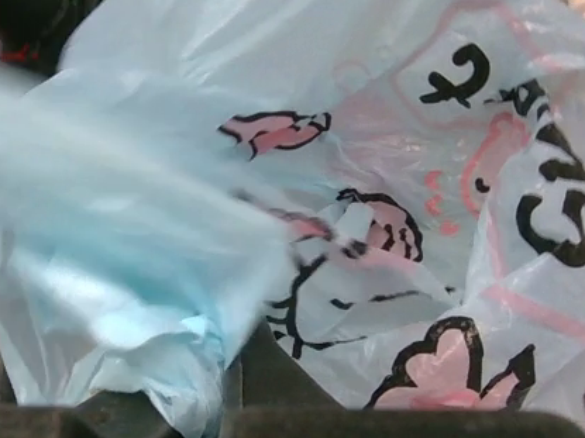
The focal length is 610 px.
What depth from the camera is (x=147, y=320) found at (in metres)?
0.094

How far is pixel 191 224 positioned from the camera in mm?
103

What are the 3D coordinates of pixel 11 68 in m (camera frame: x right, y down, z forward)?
(-0.216, -0.116, 0.457)

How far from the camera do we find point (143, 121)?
142mm

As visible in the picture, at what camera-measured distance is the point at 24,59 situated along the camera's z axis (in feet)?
1.465

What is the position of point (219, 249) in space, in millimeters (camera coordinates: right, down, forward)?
(-12, 5, 102)

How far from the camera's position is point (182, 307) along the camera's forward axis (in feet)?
0.326

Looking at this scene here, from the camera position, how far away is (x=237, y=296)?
0.100 m

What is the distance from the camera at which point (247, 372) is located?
0.092 meters

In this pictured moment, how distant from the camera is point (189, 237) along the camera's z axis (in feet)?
0.338

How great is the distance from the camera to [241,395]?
83mm

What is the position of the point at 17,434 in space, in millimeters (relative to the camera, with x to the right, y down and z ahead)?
(-15, 12, 32)
